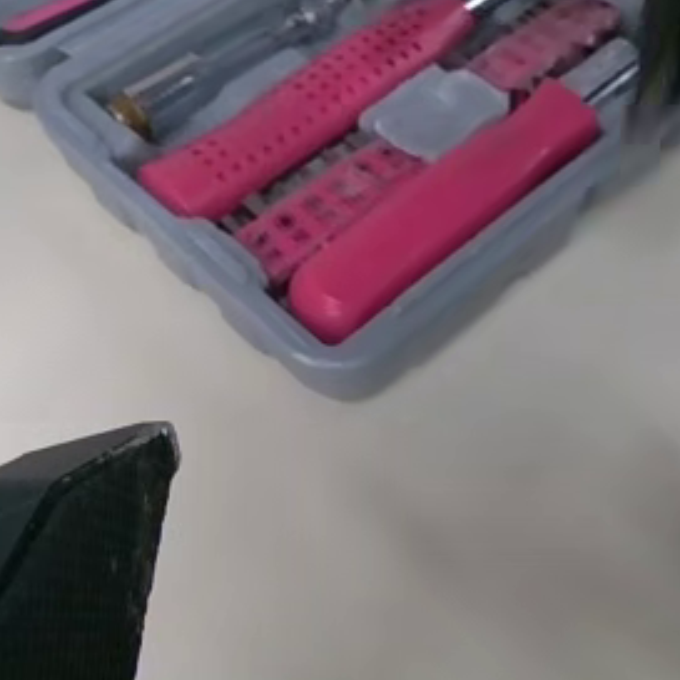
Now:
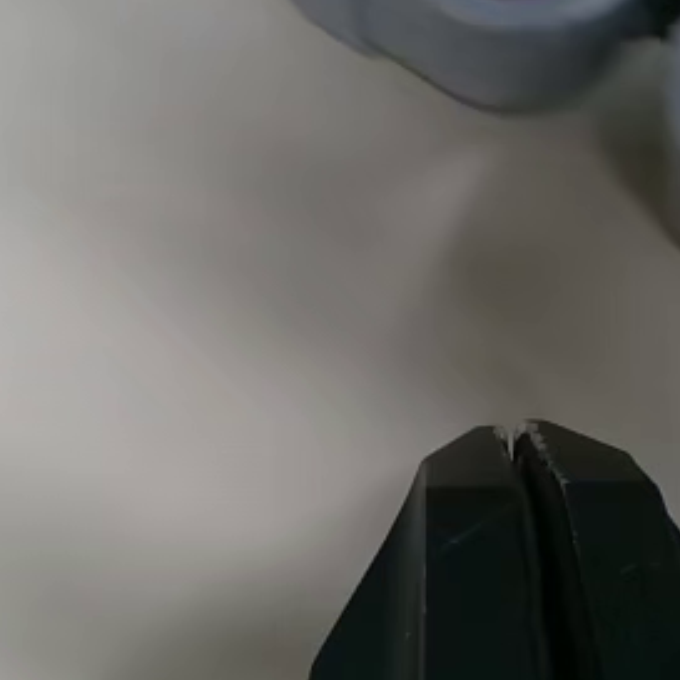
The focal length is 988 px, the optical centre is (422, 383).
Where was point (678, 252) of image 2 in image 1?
[59, 165]
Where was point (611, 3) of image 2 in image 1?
[33, 56]
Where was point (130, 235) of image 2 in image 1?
out of view
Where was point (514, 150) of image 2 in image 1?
[7, 119]
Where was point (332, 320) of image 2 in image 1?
out of view
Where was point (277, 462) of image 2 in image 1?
out of view
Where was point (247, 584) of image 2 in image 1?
out of view
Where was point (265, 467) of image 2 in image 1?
out of view
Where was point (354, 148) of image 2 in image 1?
out of view
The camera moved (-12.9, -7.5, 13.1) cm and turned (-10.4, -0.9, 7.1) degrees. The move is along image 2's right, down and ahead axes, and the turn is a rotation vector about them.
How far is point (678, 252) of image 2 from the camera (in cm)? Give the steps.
Match in image 1: (59, 165)
Lens distortion: small
With the camera's turn undone = (59, 165) rotated by (10.4, 0.9, -7.1) degrees = (20, 19)
Disparity in x = 20 - 678 = -658 px
Pixels from centre = 20 - 422 = -402 px
Depth = (focal length * move right - pixels from centre * move ahead) / disparity = (988 * (-12.9) - (-402) * 13.1) / (-658) = (-12745.2 - (-5266.2)) / (-658) = -7479 / (-658) = 11.4 cm
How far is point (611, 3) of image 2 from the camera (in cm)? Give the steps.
Match in image 1: (33, 56)
Lens distortion: small
With the camera's turn undone = (33, 56) rotated by (10.4, 0.9, -7.1) degrees = (-30, -99)
Disparity in x = -30 - 611 = -641 px
Pixels from centre = -30 - 422 = -452 px
Depth = (focal length * move right - pixels from centre * move ahead) / disparity = (988 * (-12.9) - (-452) * 13.1) / (-641) = (-12745.2 - (-5921.2)) / (-641) = -6824 / (-641) = 10.6 cm
